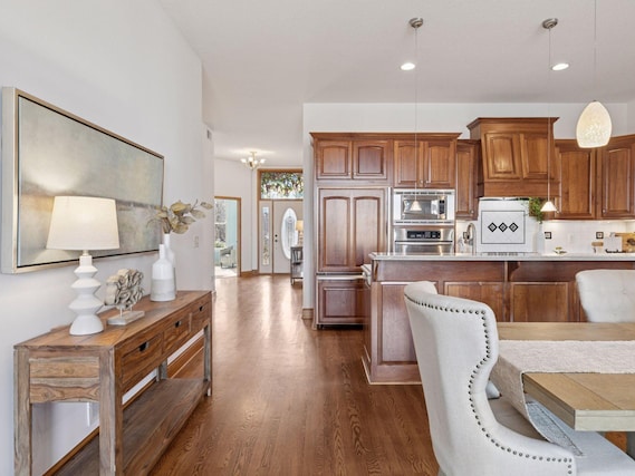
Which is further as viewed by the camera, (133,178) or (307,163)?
(307,163)

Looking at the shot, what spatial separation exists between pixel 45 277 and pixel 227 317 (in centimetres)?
376

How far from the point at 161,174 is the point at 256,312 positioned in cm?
319

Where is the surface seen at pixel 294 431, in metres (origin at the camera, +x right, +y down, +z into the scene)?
(-0.14, 1.20, 2.32)

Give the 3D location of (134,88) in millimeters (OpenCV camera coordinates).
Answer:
(-1228, -1003, 2512)

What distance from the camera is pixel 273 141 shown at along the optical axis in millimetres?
7236

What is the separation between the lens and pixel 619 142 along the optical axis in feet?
15.8

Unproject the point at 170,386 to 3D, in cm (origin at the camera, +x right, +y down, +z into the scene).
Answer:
(-106, 107, 270)

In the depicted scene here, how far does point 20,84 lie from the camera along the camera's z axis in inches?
61.1

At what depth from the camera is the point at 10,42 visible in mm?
1494

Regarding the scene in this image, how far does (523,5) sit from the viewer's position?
2916mm

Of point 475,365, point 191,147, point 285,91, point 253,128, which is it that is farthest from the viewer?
point 253,128

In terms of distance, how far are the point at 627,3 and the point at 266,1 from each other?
2.76 meters

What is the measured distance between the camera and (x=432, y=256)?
2958 millimetres

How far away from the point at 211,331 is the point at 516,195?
4.05 metres

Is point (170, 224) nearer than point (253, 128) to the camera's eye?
Yes

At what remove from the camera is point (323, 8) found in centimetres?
292

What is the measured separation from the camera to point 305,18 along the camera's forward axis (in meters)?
3.05

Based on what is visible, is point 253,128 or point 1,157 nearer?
point 1,157

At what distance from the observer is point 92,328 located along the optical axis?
1.62 metres

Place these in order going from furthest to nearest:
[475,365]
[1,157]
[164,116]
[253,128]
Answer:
[253,128]
[164,116]
[1,157]
[475,365]

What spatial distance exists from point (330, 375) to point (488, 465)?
87.1 inches

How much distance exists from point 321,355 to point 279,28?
3.03 metres
